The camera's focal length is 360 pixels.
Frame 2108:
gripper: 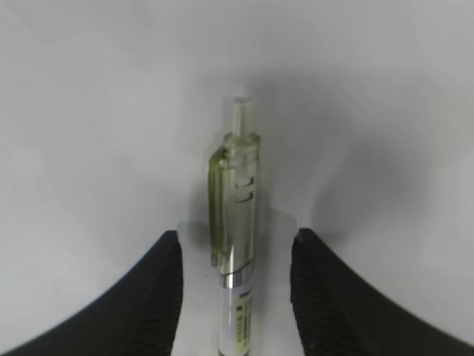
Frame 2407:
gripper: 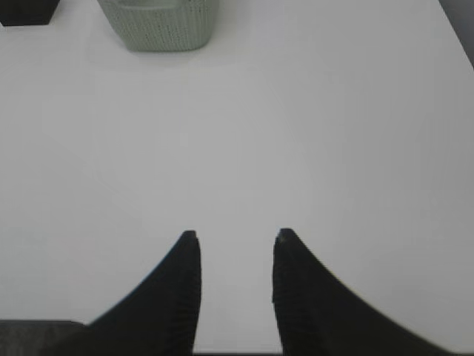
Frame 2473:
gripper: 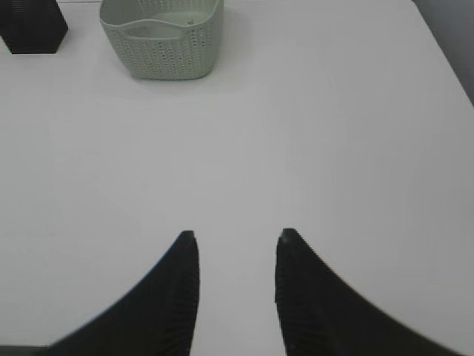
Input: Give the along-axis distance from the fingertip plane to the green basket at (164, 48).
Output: Along where the gripper points, the separation between its tips and the green basket at (164, 48) is 38.6 cm.
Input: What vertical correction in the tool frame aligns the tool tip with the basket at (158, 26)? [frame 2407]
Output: The gripper-frame vertical offset from the gripper line to the basket at (158, 26) comes out to 4.1 cm up.
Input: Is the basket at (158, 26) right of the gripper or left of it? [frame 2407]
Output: To grasp the basket at (158, 26), the jaws have to slide left.
